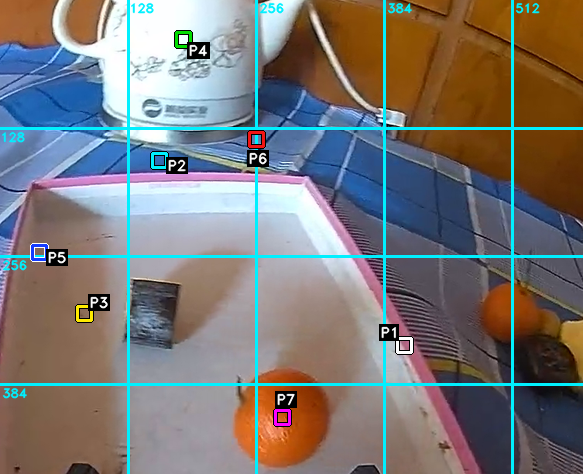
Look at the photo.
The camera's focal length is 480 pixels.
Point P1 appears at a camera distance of 22.3 centimeters.
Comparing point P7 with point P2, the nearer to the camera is point P7.
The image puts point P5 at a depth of 24.9 centimeters.
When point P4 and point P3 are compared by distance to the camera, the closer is point P3.
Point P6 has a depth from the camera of 44.7 centimeters.
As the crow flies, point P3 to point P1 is 16.2 centimeters.
